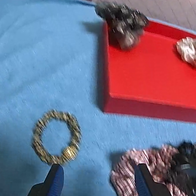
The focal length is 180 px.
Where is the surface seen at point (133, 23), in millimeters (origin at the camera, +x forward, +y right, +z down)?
(299, 62, -135)

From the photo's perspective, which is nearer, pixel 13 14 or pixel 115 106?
pixel 115 106

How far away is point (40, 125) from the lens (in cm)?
18.9

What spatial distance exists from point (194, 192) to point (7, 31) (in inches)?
15.47

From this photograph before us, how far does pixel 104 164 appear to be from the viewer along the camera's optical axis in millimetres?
179

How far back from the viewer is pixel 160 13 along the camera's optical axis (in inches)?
19.30

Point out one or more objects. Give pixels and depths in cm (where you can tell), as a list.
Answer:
- dark scrunchie (125, 23): 29.2 cm
- red tray (159, 78): 28.4 cm
- pink checked scrunchie (130, 177)
- gold beaded bracelet (56, 137)

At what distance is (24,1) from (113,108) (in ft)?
1.277

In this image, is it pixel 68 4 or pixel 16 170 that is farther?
pixel 68 4

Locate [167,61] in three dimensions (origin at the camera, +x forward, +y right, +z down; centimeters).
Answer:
(32.2, 13.1, -7.2)

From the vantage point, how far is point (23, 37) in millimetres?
299

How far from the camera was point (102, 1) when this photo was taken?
47.3 cm

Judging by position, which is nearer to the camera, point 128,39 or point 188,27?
point 128,39

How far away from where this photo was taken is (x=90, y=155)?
18.2cm

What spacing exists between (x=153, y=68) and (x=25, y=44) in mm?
224

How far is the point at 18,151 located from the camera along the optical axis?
16.9 centimetres

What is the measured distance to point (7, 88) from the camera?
218 mm

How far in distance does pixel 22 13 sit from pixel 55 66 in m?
0.217
